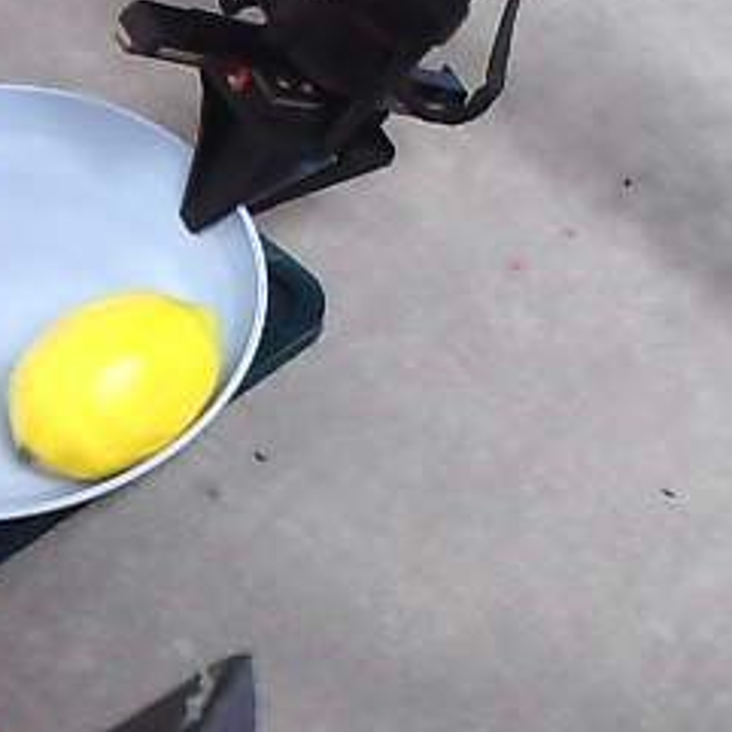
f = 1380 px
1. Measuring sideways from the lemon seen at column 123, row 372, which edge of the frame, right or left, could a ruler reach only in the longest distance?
right
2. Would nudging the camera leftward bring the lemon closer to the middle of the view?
yes
